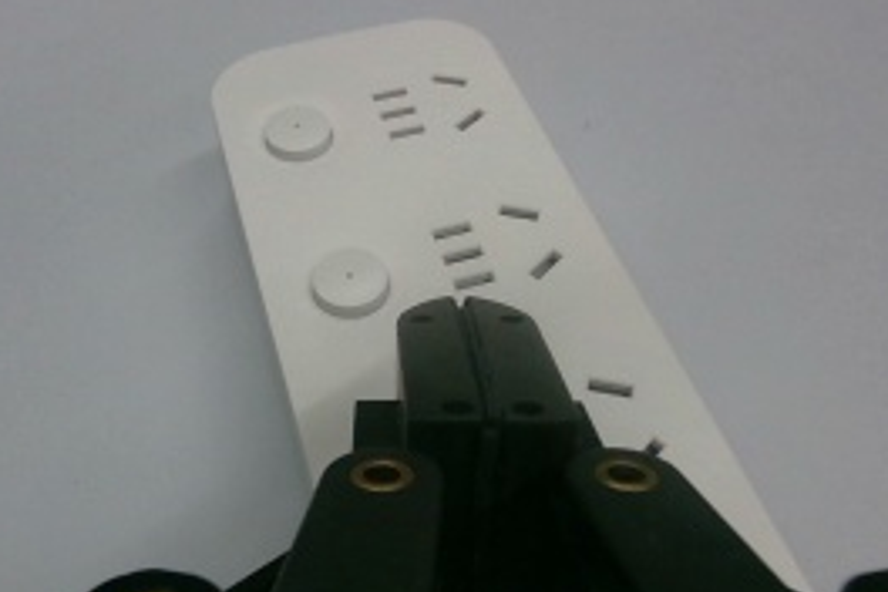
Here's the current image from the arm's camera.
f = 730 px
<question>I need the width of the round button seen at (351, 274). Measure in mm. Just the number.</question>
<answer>15</answer>
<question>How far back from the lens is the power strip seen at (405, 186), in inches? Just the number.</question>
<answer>6.0</answer>
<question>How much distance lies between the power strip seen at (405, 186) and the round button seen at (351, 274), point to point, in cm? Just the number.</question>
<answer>2.6</answer>
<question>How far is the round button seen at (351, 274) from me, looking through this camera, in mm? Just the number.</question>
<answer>139</answer>
